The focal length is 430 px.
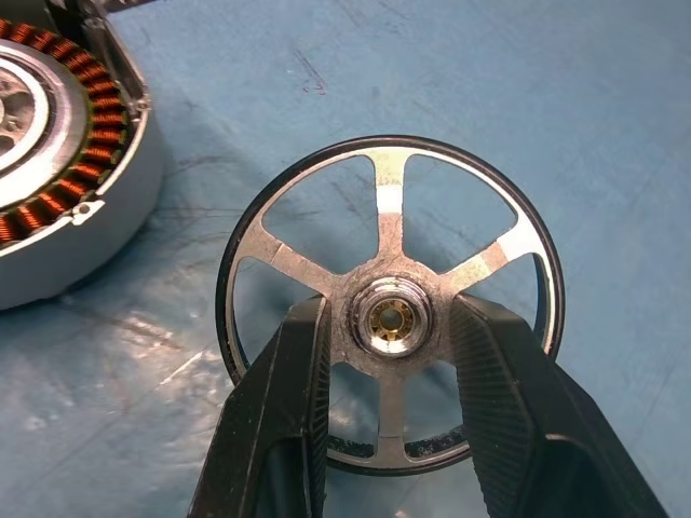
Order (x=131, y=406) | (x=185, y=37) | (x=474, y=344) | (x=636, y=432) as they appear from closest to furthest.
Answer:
(x=474, y=344) → (x=131, y=406) → (x=636, y=432) → (x=185, y=37)

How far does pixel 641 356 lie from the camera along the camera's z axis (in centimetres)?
16.5

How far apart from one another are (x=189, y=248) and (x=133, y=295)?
2.3 cm

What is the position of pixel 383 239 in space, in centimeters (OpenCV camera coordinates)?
(1.0, -0.5, 9.8)

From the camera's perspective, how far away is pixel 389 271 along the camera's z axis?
0.098 metres

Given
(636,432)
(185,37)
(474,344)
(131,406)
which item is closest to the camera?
(474,344)

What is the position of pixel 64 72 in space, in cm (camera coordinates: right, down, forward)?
(-8.2, -5.6, 12.5)

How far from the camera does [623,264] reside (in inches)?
7.17

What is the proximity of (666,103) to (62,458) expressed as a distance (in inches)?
12.65

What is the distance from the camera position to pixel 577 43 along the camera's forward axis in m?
0.246

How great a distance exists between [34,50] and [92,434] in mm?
113

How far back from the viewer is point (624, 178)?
0.674 feet

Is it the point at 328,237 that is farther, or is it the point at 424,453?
the point at 328,237

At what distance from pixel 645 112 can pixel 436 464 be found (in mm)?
234

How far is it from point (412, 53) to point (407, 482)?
190 mm

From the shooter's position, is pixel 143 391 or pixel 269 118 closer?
pixel 143 391

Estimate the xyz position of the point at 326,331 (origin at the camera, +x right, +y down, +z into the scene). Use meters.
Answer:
(-0.003, 0.014, 0.084)

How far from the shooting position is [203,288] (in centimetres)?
13.9

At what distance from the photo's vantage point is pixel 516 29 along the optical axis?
0.785ft

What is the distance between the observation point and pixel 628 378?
16.0cm

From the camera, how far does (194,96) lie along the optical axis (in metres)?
0.172

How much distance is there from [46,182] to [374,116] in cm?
12.7

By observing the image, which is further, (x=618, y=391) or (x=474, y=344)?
(x=618, y=391)
